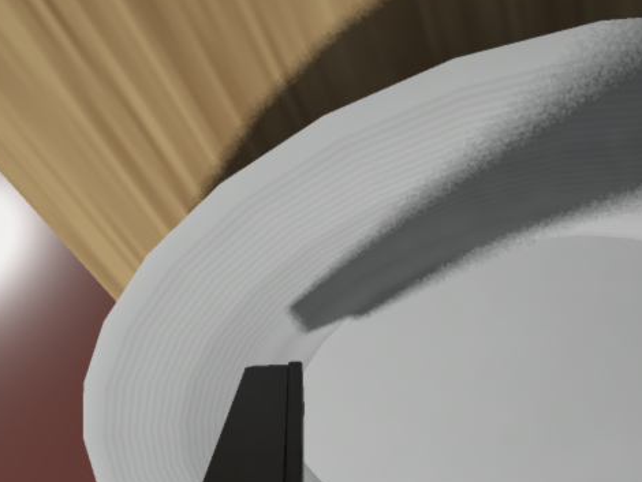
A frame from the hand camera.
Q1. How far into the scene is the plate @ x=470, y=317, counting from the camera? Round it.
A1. 4 in

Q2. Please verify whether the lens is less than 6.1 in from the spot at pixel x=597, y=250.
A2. yes

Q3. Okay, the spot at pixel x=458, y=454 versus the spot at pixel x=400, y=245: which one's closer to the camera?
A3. the spot at pixel x=400, y=245

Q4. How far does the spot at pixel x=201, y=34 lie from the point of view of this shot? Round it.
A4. 3 in

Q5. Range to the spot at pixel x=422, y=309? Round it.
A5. 4 in

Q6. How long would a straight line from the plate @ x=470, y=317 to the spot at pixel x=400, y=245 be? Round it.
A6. 1 in

